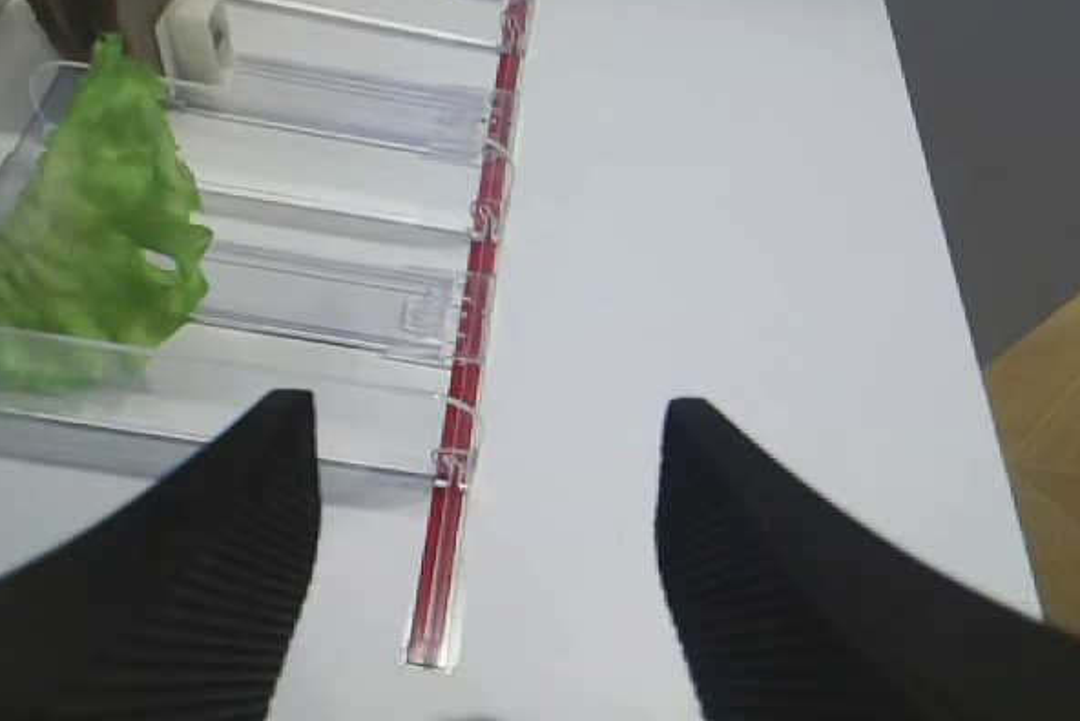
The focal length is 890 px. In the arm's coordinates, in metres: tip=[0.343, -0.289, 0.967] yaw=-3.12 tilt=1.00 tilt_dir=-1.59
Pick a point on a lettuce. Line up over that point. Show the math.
Lettuce: pixel (97, 250)
Spot straight below the gripper: (445, 684)
Error right in the picture ≈ -0.114 m
Error up in the picture ≈ 0.109 m
Picture right, in the arm's axes = (cos(yaw), sin(yaw)) = (cos(-3.12), sin(-3.12)) = (-1.000, -0.022)
Picture up, in the arm's axes = (-sin(yaw), cos(yaw)) = (0.022, -1.000)
Move = error right · picture right + error up · picture up = -0.114 · (-1.000, -0.022) + 0.109 · (0.022, -1.000) = (0.116, -0.106) m
Target = tip + move = (0.343, -0.289) + (0.116, -0.106) = (0.459, -0.395) m
Length of the move = √(0.116² + (-0.106)²) = 0.157 m
Already lined up (within 0.02 m)? 0.157 ≥ 0.02, so no
